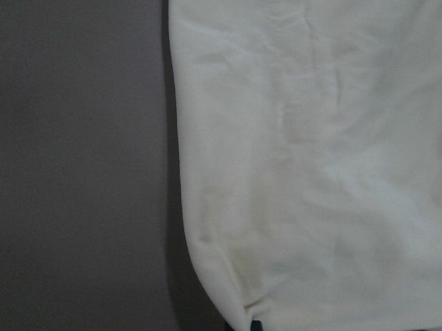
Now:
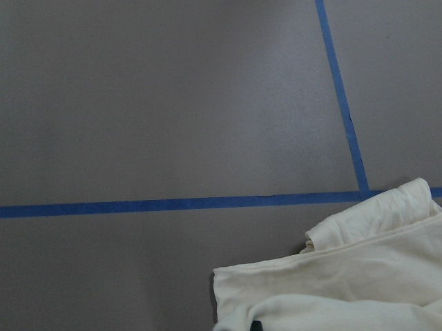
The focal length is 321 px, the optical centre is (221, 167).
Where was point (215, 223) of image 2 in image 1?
out of view
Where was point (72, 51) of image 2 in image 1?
out of view
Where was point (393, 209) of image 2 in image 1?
out of view
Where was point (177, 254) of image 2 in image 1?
out of view
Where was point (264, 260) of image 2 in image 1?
out of view
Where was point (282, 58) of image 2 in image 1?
out of view
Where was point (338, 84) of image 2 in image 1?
out of view
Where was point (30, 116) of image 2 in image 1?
out of view
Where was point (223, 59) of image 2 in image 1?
out of view
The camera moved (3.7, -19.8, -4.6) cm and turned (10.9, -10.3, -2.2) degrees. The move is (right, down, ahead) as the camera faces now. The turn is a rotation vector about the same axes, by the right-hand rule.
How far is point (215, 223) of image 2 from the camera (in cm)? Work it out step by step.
Same point in image 1: out of view, so can't triangulate
Depth ~ 28.4 cm
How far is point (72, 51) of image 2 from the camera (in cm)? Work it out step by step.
Same point in image 1: out of view, so can't triangulate
Depth ~ 33.3 cm
